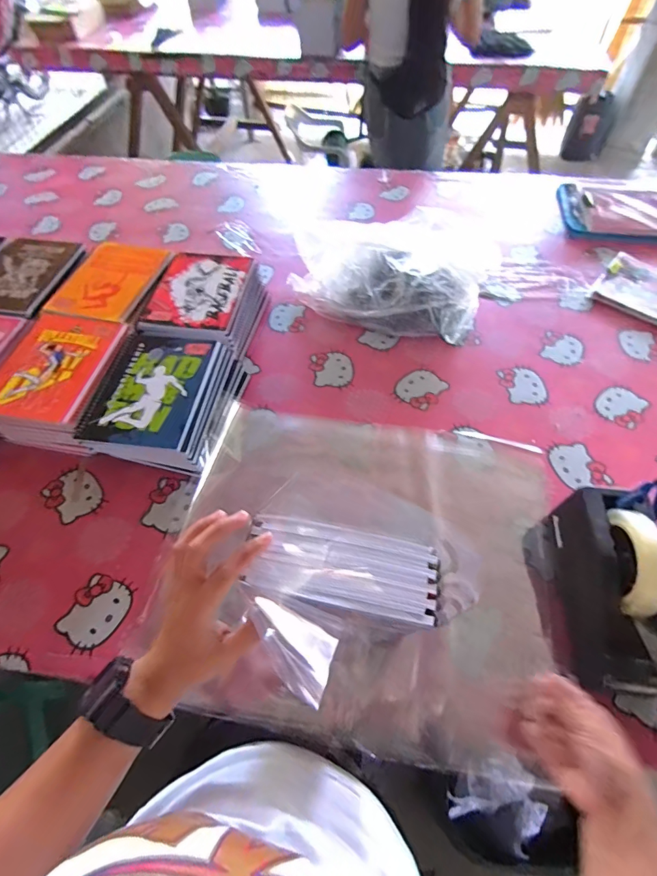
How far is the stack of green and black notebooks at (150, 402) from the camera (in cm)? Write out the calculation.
Opposite edges: (208, 339), (141, 464)
True size ≈ 21.2 cm
Size in the image = √((208 - 141)² + (464 - 339)²) = 142 px
Focal length ≈ 400 px
Distance = focal length · true size / size in the image = 400 · 21.2 / 142 = 59.7 cm
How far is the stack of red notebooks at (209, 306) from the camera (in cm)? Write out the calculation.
Opposite edges: (157, 283), (263, 312)
True size ≈ 19.9 cm
Size in the image = √((263 - 157)² + (312 - 283)²) = 110 px
Distance = focal length · true size / size in the image = 400 · 19.9 / 110 = 72.4 cm
